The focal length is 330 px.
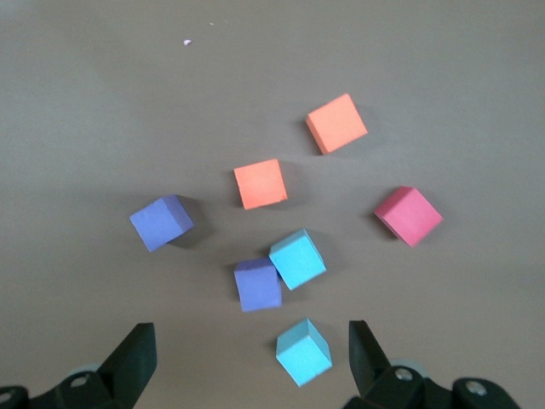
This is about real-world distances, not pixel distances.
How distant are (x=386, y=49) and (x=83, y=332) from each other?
0.669m

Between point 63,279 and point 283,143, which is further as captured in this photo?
point 63,279

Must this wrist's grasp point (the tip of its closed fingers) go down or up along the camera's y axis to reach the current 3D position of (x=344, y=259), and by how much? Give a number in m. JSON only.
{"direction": "down", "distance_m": 0.026}

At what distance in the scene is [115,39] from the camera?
50.4cm

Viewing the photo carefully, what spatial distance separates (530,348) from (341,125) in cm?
47.3

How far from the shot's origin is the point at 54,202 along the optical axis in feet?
1.754

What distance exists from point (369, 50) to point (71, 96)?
466 mm

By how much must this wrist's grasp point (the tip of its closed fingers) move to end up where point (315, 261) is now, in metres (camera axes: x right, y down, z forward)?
(0.069, 0.019, 0.306)

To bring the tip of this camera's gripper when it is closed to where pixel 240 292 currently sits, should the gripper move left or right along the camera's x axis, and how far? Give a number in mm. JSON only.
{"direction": "left", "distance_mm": 39}

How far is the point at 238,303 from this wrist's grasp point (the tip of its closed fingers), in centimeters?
39.5

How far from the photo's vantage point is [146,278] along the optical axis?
0.543 m

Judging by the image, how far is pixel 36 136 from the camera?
20.69 inches

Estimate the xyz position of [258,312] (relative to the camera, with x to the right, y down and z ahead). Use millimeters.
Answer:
(-26, 175, 542)

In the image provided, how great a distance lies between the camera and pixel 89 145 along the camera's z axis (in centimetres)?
52.4

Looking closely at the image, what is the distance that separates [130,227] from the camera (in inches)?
21.06

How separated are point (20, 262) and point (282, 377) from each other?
0.479 m

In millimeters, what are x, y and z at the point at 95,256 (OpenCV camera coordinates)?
(-295, 84, 541)

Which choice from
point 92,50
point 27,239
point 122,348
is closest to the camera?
point 122,348

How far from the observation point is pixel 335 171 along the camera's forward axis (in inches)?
20.15

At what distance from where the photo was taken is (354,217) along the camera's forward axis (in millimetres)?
518

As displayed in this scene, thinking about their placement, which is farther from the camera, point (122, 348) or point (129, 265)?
point (129, 265)

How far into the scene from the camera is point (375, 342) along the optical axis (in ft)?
0.408

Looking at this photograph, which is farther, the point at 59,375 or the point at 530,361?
the point at 59,375

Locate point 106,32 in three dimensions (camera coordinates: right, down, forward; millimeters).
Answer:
(-260, -267, 503)

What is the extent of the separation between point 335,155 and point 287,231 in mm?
140

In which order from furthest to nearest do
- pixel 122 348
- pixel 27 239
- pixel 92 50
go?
1. pixel 27 239
2. pixel 92 50
3. pixel 122 348

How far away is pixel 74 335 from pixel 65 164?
28.8 cm
